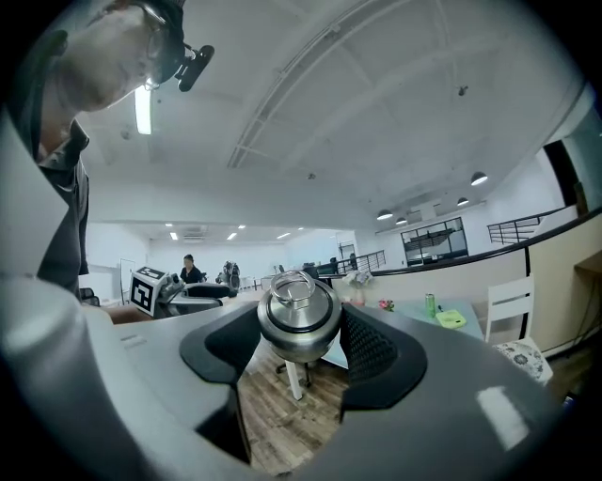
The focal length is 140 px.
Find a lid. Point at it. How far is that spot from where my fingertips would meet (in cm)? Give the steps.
Where the fingertips would meet: at (294, 301), depth ≈ 10.7 cm
Lid: at (299, 306), depth ≈ 8.6 cm
Forward = object depth − fingertip depth = 8.6 − 10.7 = -2.1 cm
Right of the fingertips ≈ 0.5 cm
Down from the fingertips ≈ -0.6 cm
Straight-line distance = √(forward² + right² + down²) = √((-2.1)² + 0.5² + (-0.6)²) = 2.2 cm
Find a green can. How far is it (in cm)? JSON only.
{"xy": [427, 300], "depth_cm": 64.4}
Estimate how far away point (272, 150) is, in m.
2.729
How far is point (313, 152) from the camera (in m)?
2.999
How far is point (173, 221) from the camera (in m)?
1.925
